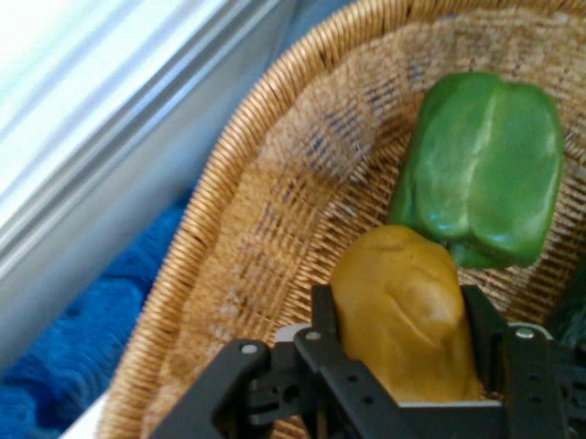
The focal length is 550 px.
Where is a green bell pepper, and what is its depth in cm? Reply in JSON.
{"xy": [482, 169], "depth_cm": 22.4}
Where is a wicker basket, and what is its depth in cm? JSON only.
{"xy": [228, 228], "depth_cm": 25.5}
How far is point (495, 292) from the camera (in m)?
0.277
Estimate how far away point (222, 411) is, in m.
0.110
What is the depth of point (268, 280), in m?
0.283
